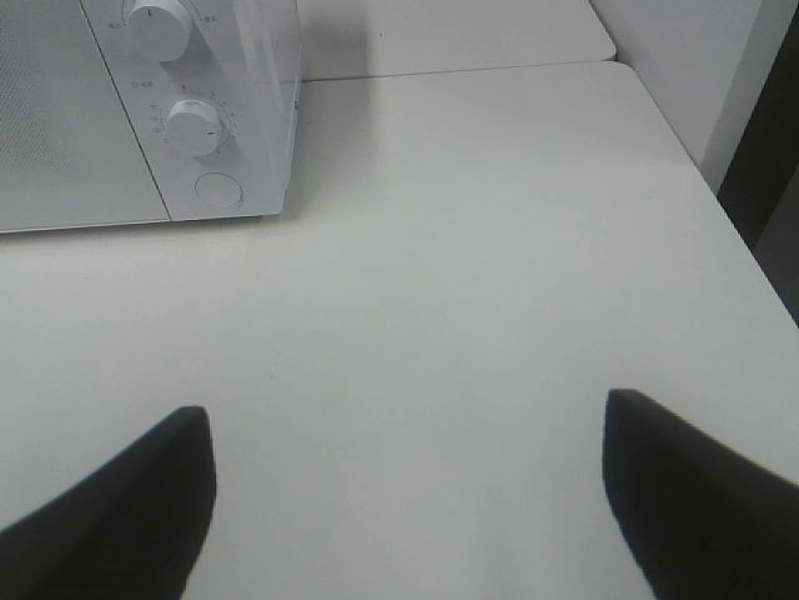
Input: Which edge of the photo, right or left, is the timer knob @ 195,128 farther from?
Output: right
Input: If this photo were flipped vertically, would the round button @ 217,188 appear on the left or right side of the gripper?
Output: left
